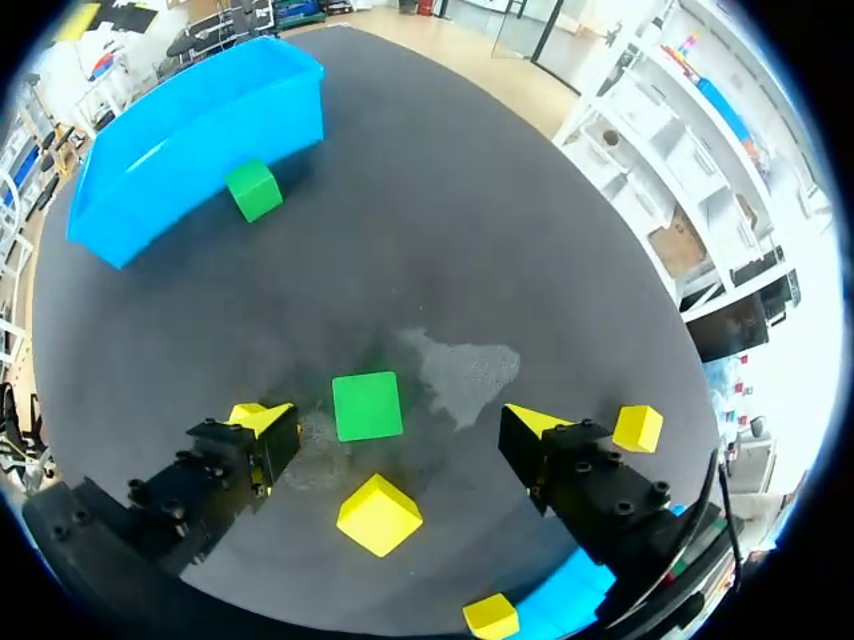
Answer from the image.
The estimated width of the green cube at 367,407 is 3 cm.
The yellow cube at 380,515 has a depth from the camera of 10 cm.
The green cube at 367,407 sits 12 cm from the camera.
